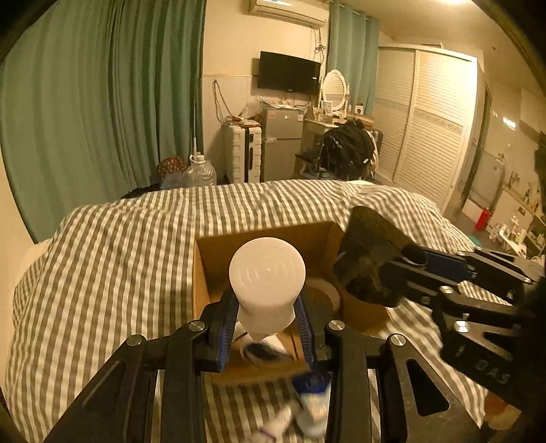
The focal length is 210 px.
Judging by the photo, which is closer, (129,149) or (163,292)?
(163,292)

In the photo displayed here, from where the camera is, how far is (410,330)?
237 millimetres

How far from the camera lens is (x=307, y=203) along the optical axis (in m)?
0.47

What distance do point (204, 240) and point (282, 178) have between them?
1.91 m

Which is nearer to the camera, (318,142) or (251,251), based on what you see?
(251,251)

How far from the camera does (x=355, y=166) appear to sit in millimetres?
1302

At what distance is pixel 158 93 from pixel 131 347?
2261mm

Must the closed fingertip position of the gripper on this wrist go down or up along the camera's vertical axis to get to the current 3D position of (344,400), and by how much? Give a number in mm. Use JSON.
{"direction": "down", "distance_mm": 17}

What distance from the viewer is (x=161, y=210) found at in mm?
393

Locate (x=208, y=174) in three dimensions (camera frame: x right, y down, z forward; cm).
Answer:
(-43.1, -45.4, 153.7)

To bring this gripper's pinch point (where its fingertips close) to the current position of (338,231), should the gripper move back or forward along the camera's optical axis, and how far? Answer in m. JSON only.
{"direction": "forward", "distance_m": 0.177}

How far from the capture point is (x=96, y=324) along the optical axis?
19.3 cm

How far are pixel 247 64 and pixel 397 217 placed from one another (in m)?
2.08

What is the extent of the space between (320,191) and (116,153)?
6.570 feet

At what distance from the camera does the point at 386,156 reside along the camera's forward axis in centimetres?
231.8

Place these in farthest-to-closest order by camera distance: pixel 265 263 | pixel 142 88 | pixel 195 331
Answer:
pixel 142 88, pixel 265 263, pixel 195 331

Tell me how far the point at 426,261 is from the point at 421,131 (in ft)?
8.55

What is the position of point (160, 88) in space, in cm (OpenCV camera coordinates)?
(-100.6, -140.2, 148.7)

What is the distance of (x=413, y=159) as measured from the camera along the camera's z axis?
1928mm

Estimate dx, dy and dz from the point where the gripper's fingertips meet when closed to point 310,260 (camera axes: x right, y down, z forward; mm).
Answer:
(82, 15, 238)

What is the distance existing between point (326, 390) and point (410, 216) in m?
0.42

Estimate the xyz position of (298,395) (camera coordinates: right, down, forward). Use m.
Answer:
(0.042, 0.203, 0.202)

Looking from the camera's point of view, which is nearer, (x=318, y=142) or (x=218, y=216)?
(x=218, y=216)

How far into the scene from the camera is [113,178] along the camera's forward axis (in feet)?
4.97

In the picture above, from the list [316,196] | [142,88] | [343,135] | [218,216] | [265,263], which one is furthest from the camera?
[142,88]

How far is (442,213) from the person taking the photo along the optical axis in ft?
5.61

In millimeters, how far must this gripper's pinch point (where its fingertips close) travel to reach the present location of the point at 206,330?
58
